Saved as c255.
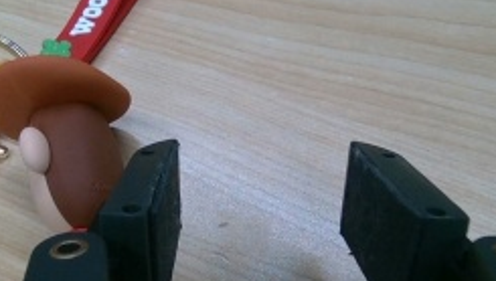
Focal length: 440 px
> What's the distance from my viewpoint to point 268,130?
146 mm.
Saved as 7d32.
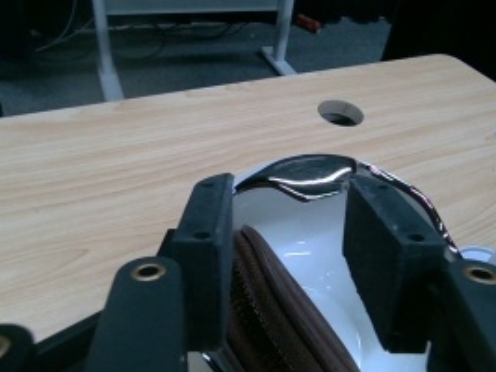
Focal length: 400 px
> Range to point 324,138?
397 mm.
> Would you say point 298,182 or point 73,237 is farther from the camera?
Point 73,237.
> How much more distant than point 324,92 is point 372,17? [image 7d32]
1955 mm.
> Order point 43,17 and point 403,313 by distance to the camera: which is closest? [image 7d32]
Point 403,313.
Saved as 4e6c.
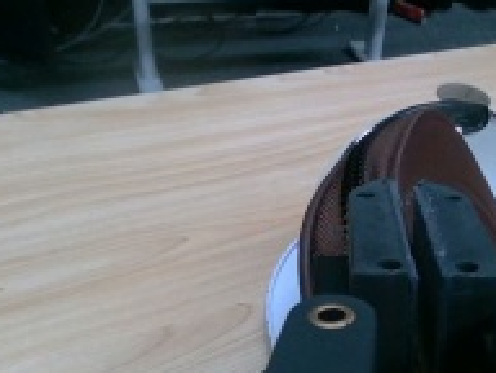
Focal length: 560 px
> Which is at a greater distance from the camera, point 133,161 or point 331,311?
Point 133,161.
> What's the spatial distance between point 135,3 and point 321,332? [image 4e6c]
1702 mm.
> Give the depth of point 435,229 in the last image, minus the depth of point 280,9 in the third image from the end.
-93 mm.
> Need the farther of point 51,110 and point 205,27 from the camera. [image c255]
Point 205,27.
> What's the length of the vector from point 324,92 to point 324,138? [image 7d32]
90 mm.
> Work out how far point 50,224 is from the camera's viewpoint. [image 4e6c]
359 mm.
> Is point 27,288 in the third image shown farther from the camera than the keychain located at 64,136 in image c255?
Yes.
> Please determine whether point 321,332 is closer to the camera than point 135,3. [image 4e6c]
Yes.
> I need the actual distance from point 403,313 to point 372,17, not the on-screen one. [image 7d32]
2660 mm.
